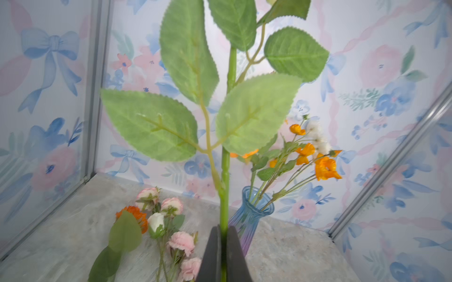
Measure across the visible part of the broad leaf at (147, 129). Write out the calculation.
True span ≈ 3.0 cm
Edges: (144, 153), (152, 93)
Apparent span = sqrt((152 - 144)^2 + (153 - 93)^2) = 61 px
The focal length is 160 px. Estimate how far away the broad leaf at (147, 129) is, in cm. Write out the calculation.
Distance from the camera = focal length * true span / apparent span = 160 * 3.0 / 61 = 7.9 cm
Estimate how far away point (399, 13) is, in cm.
51.6
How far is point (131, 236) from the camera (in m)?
0.393
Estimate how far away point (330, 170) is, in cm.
41.3
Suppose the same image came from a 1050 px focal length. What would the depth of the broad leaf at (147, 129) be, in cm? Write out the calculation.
Distance from the camera = focal length * true span / apparent span = 1050 * 3.0 / 61 = 51.6 cm
